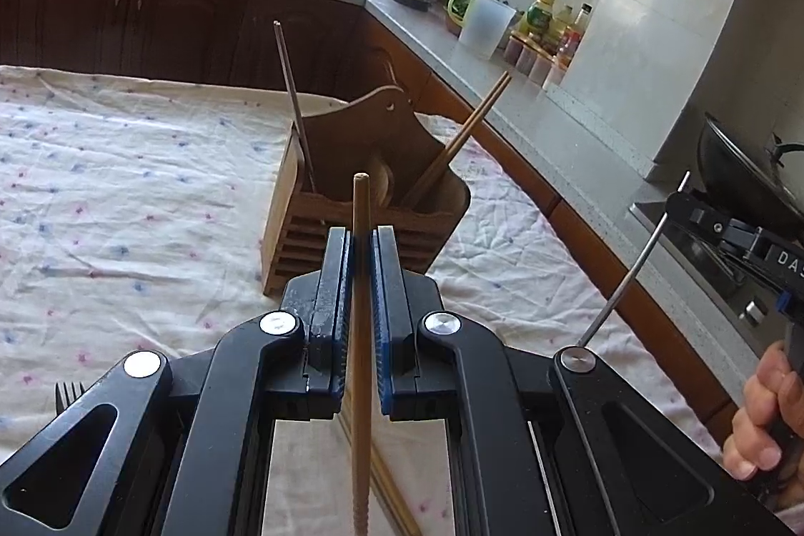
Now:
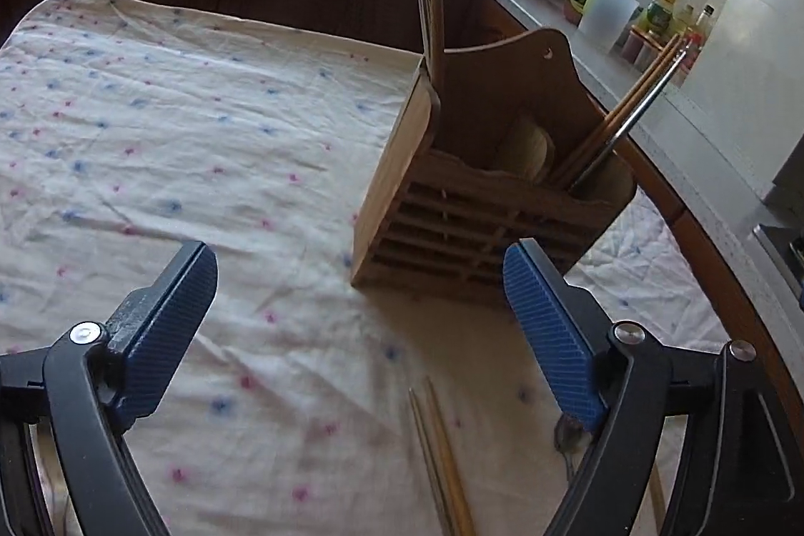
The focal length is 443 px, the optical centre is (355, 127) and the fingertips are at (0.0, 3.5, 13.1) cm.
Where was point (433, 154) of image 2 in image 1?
[303, 196]
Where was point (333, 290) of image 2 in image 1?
[250, 299]
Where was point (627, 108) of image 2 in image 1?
[461, 140]
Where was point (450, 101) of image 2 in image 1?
[315, 153]
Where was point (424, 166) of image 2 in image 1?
[299, 205]
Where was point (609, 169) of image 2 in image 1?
[446, 187]
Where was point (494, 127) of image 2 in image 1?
[352, 167]
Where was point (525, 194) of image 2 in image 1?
[377, 215]
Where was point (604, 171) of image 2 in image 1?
[442, 189]
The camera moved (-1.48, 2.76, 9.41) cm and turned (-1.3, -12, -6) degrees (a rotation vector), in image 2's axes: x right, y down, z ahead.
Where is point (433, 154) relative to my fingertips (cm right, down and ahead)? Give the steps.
Same point in image 1: (303, 196)
Lens distortion: small
Corrected for the turn = (303, 196) rotated by (1.3, 12, 6) degrees = (390, 185)
Shift in x = 390 - 433 = -43 px
Pixels from centre = 390 - 355 = 35 px
Depth = (focal length * move right - pixels from centre * move ahead) / shift = (443 * (-1.48) - 35 * 9.41) / (-43) = (-655.64 - 329.35) / (-43) = -984.99 / (-43) = 22.9 cm
Right of the camera = (x - centre x) * depth / focal length = (433 - 355) * 22.9 / 443 = 4.0 cm
Down from the camera = (y - centre y) * depth / focal length = (154 - 127) * 22.9 / 443 = 1.4 cm
From the fingertips = (right, down, depth) - fingertips = (4.0, 1.4, 22.9) - (0.0, 3.5, 13.1) = (4.0, -2.1, 9.8) cm
If I closed now, would that point be between the fingertips? no
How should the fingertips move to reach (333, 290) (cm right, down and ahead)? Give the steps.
Same point in image 1: (250, 299)
Lens distortion: too large to triangulate
Depth by eye ~ 26.8 cm
Right of the camera ~ -1.4 cm
Down from the camera ~ 10.4 cm
From the fingertips = (right, down, depth) - fingertips = (-1.4, 10.4, 26.8) - (0.0, 3.5, 13.1) = (-1.4, 6.9, 13.7) cm
If I closed now, would that point be between the fingertips? no
